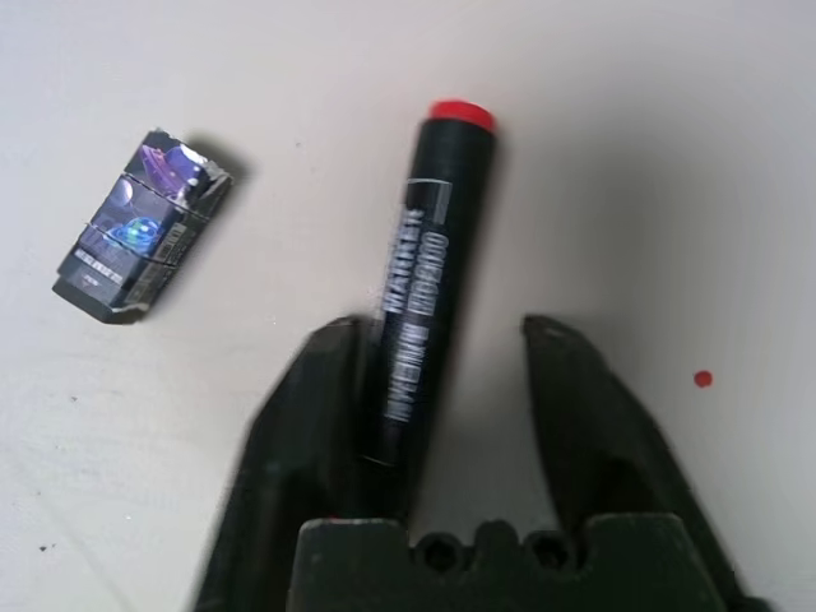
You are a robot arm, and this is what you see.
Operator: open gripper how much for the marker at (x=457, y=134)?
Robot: About 17 mm across.
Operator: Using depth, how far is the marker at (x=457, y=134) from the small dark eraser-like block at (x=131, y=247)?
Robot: Looks like 76 mm.
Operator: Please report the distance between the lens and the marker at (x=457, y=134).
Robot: Close to 113 mm.
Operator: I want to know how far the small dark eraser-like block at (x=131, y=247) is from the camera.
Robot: Somewhere near 109 mm.
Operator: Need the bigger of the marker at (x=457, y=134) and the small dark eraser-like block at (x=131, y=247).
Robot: my pick is the marker
